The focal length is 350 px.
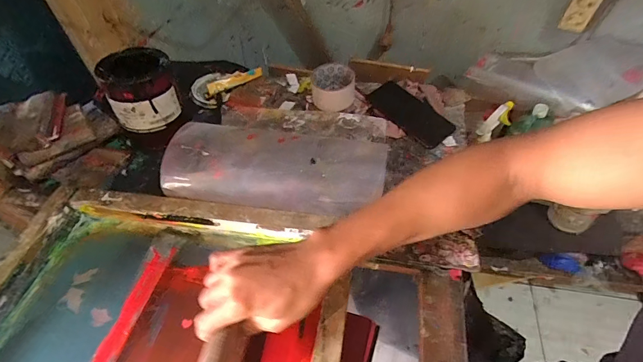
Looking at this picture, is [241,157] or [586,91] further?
[586,91]

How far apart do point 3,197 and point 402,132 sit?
2.198 feet

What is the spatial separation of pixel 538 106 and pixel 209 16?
35.04 inches

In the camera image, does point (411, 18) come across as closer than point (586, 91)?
No

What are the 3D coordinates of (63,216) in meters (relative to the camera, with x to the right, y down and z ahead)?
(-0.376, 0.052, 0.510)

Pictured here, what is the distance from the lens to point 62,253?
0.50 meters

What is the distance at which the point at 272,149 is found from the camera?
48.5cm

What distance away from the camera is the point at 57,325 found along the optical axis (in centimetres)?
43.8

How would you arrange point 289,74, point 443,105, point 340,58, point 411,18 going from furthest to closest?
point 340,58
point 411,18
point 289,74
point 443,105

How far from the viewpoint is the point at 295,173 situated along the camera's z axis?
18.38 inches

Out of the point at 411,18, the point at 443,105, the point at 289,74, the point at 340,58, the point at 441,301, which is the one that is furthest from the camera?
the point at 340,58

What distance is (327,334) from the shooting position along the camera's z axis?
1.240 ft

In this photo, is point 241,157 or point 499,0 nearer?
point 241,157

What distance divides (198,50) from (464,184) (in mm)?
1040

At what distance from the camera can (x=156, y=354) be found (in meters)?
0.41

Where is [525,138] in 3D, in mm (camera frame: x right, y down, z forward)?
(200, -42, 344)

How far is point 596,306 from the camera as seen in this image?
1016mm

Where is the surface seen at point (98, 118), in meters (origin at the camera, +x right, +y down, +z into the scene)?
(-0.386, -0.108, 0.605)

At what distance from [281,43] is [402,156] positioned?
2.234ft

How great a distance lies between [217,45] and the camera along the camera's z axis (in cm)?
111.5

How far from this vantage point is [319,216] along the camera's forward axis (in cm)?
47.5

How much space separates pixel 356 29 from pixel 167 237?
0.79 m

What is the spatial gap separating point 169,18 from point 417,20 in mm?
707
